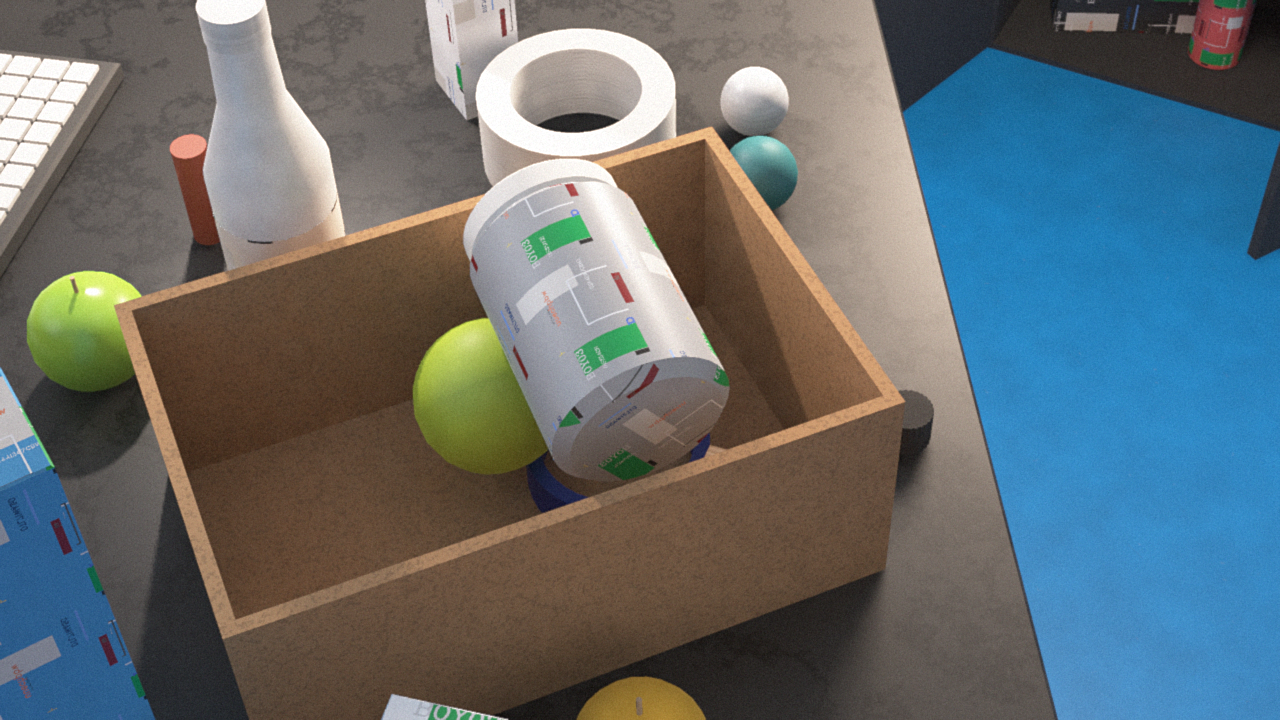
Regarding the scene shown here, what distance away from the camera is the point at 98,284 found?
956 mm

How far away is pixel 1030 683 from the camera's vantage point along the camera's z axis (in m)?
0.847

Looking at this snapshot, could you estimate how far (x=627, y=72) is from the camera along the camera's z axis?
1087 millimetres

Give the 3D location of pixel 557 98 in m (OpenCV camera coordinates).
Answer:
(-0.049, -0.156, 1.116)

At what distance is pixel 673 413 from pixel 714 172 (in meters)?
0.173

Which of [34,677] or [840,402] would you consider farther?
[840,402]

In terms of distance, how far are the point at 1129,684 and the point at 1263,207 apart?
2.046ft

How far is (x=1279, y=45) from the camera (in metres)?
2.396

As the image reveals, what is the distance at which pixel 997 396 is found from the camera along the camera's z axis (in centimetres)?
201.4

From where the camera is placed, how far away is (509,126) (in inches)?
41.16

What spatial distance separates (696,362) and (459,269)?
18.1cm

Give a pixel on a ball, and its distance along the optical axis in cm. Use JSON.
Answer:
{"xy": [768, 168], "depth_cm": 103.2}

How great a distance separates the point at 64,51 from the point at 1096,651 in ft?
3.644

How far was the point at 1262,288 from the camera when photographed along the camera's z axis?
2114 mm

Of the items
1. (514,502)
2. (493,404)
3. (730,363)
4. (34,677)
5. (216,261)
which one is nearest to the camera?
(34,677)

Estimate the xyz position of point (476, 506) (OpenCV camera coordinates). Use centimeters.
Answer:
(-8.0, 7.2, 92.0)

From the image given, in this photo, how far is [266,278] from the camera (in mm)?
873

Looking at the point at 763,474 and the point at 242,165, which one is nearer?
the point at 763,474
